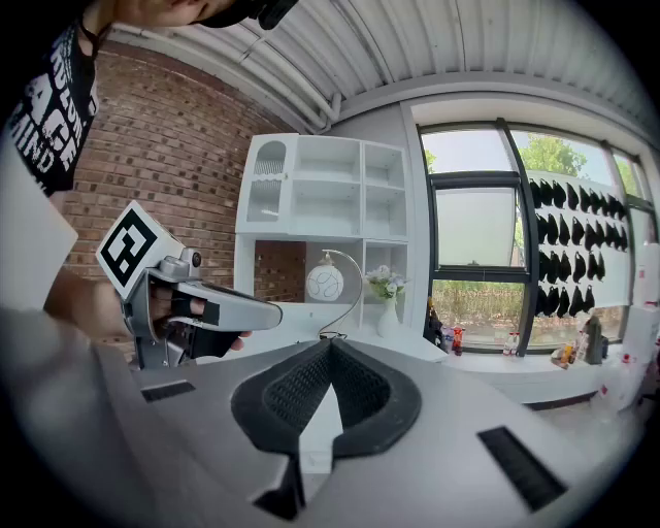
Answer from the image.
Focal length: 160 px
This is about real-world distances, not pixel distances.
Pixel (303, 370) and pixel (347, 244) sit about 105.4cm from each other.
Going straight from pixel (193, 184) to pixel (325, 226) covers 92.4cm.
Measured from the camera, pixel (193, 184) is 72.5cm away.
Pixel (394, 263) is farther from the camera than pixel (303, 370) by 94.4cm.
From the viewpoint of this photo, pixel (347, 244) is 110.4cm away.
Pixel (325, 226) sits 107.1cm from the camera.
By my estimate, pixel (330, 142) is 88.2cm from the camera.
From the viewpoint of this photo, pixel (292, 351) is 8.8cm away.
